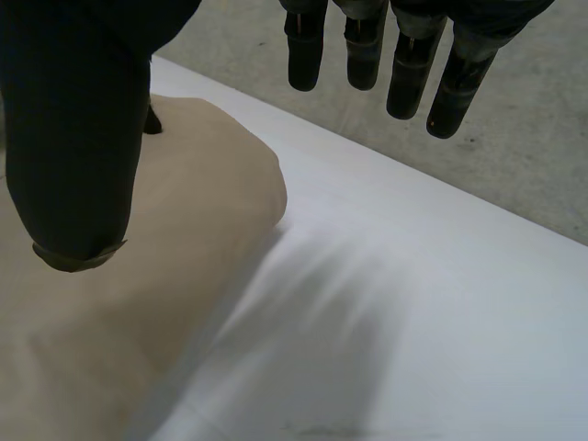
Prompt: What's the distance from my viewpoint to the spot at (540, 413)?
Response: 22.1 cm or so.

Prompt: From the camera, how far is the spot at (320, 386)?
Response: The depth is 19.7 cm.

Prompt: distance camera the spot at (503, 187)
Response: Looks like 55.8 cm.

